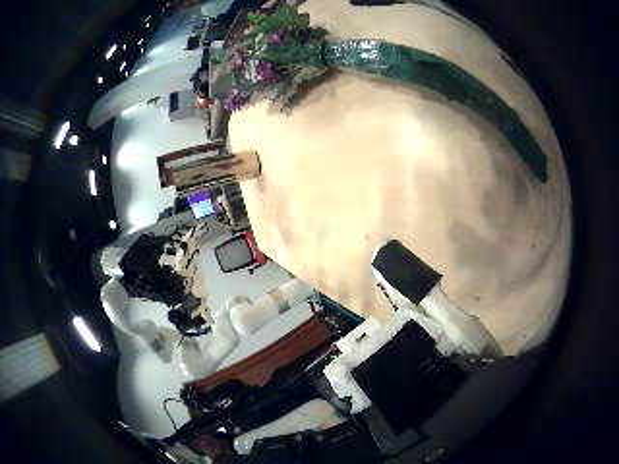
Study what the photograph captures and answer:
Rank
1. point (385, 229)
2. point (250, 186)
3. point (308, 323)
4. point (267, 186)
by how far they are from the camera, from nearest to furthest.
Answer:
point (385, 229) → point (267, 186) → point (250, 186) → point (308, 323)

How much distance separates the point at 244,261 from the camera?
6.722 feet

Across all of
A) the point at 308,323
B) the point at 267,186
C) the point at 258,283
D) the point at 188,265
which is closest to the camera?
the point at 188,265

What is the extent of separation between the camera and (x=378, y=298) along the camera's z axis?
0.25m

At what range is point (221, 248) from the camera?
6.489 ft

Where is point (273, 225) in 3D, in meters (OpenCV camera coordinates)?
(-0.121, -0.012, 0.546)

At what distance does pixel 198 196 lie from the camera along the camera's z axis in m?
1.79

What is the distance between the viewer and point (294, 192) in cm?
36.0

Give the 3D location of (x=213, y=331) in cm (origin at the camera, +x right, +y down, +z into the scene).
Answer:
(-33.1, 37.2, 39.8)

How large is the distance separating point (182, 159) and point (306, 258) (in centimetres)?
440.0

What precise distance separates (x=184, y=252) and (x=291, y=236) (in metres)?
0.30

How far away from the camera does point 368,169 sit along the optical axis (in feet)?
0.63

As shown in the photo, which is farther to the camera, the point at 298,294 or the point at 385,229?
the point at 298,294

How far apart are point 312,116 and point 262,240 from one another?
2.059 ft

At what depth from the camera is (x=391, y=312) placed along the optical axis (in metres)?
0.23

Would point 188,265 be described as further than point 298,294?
No

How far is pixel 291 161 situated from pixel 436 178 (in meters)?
0.29

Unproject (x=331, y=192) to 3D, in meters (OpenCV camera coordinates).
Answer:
(0.048, -0.067, 0.265)

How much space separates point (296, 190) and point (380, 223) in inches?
8.43

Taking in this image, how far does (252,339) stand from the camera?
1429mm

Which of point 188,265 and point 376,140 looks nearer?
point 376,140

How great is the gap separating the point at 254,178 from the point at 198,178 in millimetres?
228

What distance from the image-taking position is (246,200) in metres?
0.74
